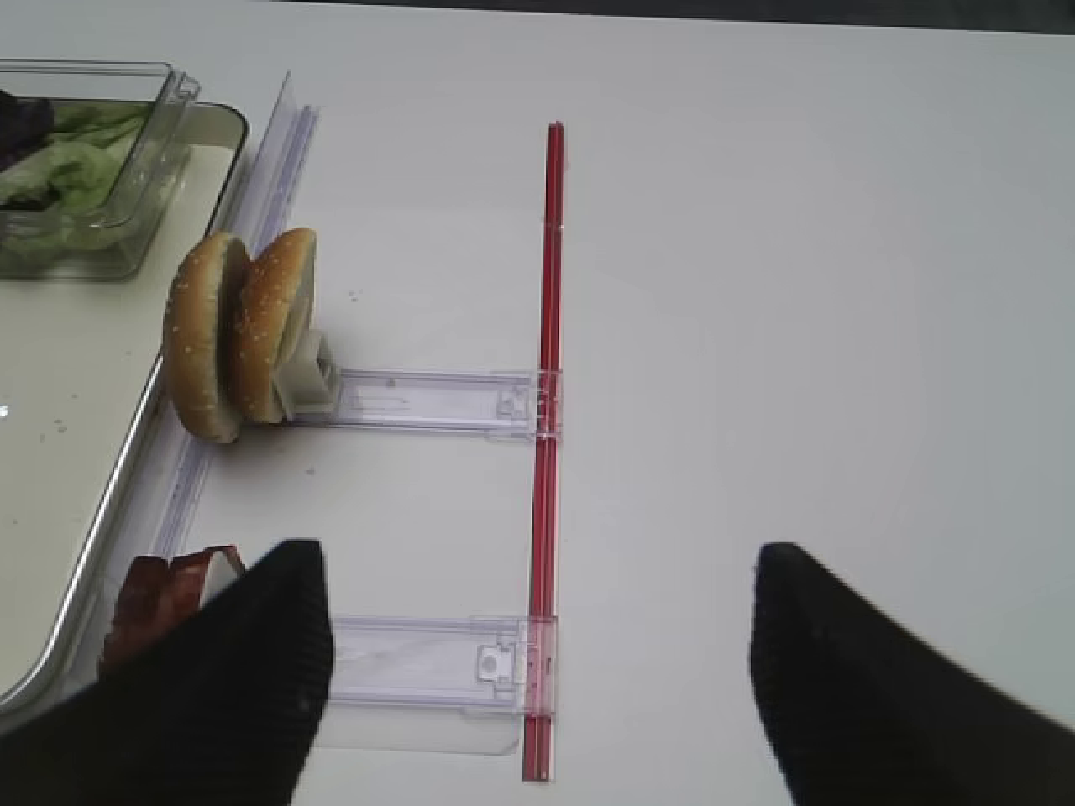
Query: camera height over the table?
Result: 33.7 centimetres
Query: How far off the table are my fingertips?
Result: 22.2 centimetres
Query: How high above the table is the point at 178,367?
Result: 7.1 centimetres
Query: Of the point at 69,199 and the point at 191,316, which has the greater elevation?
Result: the point at 191,316
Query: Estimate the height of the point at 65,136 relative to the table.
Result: 2.2 centimetres
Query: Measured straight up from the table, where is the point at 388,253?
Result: 0.0 centimetres
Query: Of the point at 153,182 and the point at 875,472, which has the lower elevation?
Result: the point at 875,472
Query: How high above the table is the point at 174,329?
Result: 8.1 centimetres
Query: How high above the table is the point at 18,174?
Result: 2.6 centimetres
